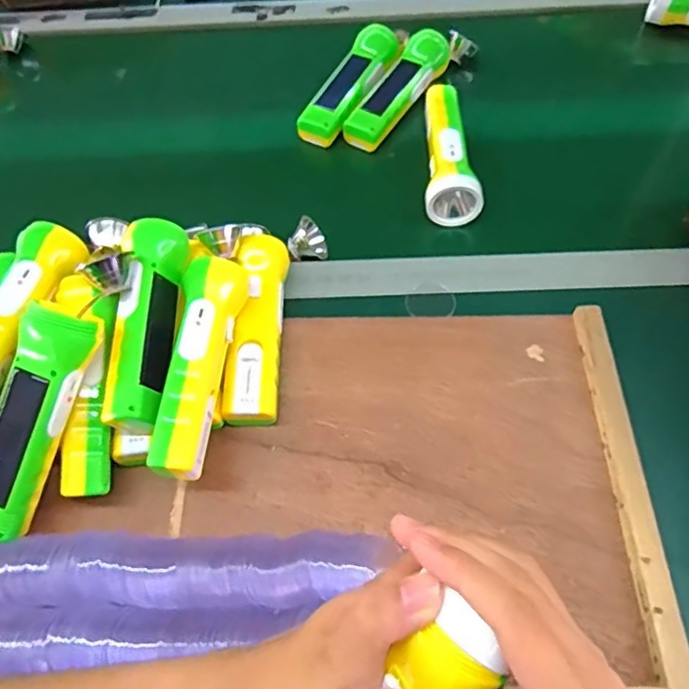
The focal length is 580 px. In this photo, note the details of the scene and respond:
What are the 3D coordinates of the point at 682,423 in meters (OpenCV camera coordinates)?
(0.267, 0.062, 0.456)

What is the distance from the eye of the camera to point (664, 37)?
0.725 meters

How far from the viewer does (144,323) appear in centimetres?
42.1

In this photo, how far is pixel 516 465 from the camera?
1.441ft

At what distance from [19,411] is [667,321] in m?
0.524

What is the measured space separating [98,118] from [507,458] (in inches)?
30.23

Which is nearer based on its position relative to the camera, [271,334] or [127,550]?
[127,550]

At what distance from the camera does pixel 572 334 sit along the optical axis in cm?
49.0

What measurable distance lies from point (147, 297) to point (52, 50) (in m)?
0.561

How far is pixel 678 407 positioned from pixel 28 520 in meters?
0.497

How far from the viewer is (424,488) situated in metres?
0.435

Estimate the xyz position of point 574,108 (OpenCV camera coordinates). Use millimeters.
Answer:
(286, -294, 718)

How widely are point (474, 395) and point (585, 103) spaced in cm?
47.2

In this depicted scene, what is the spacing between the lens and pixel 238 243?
0.494 metres

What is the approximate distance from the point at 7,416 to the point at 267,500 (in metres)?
0.190

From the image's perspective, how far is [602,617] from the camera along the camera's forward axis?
383mm

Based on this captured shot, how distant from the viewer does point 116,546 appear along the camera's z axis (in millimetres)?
386

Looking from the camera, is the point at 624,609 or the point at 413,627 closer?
the point at 413,627

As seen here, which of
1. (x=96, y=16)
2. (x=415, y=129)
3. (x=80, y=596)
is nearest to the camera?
(x=80, y=596)

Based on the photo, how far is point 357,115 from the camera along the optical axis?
0.618 m

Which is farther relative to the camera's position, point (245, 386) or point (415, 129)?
point (415, 129)

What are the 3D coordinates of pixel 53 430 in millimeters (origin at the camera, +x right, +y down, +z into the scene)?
(-198, 58, 392)

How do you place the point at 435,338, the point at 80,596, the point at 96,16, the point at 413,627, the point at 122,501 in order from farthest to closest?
the point at 96,16 → the point at 435,338 → the point at 122,501 → the point at 80,596 → the point at 413,627
